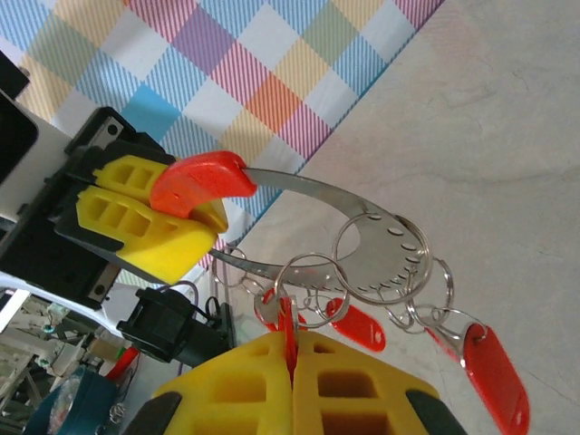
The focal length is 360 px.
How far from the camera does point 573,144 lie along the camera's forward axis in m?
0.29

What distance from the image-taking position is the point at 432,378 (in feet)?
0.89

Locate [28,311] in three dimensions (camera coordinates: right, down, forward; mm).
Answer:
(-866, 312, 1188)

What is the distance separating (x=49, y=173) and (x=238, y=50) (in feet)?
1.90

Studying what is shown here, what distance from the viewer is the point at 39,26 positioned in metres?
0.60

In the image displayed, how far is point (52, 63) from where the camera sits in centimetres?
62.7

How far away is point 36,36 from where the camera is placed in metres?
0.61

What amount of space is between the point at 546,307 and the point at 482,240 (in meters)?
0.08

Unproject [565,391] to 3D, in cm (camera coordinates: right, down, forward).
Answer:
(16.2, 10.0, 20.5)

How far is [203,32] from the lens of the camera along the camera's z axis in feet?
2.15

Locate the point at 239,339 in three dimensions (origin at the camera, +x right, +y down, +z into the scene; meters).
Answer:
(-0.069, 0.180, 0.532)

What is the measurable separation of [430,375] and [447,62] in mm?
453

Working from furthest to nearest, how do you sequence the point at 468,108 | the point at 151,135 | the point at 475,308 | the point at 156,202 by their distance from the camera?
the point at 151,135
the point at 468,108
the point at 475,308
the point at 156,202

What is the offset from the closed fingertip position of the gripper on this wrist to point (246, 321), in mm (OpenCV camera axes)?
(-61, 123, 454)

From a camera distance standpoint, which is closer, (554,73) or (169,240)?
(169,240)

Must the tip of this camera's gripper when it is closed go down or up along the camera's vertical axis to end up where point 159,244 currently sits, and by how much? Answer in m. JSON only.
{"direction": "up", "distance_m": 0.025}

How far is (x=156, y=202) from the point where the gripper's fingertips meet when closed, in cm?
8.5

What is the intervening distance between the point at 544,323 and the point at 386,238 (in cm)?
18.7

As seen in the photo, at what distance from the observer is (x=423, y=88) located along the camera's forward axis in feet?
1.76

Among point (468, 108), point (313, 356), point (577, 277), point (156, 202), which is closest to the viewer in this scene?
point (313, 356)

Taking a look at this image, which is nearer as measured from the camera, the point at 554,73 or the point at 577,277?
the point at 577,277

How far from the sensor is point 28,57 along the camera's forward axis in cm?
61.7

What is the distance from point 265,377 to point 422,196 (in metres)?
0.37

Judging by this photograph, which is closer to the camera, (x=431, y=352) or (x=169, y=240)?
(x=169, y=240)

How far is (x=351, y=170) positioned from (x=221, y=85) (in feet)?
1.06

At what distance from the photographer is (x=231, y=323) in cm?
58.7

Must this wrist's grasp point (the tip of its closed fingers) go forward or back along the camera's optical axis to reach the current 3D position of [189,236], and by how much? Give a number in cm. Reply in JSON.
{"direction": "forward", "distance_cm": 5.5}
